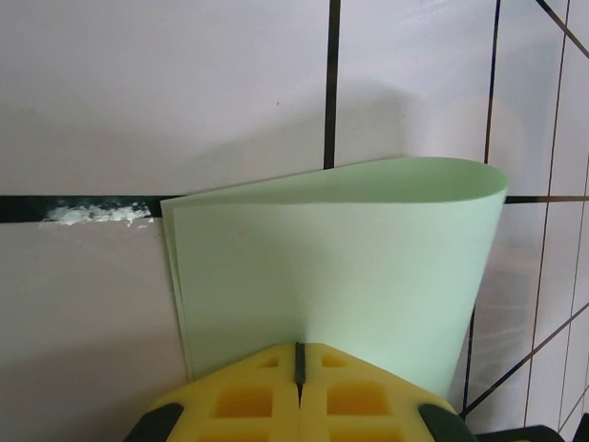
Point (576, 311) lies at roughly 12.7 in from the camera.
Looking through the camera, point (474, 384) is about 7.2 in away.
From the lens, point (414, 422) is about 2.3 in away.
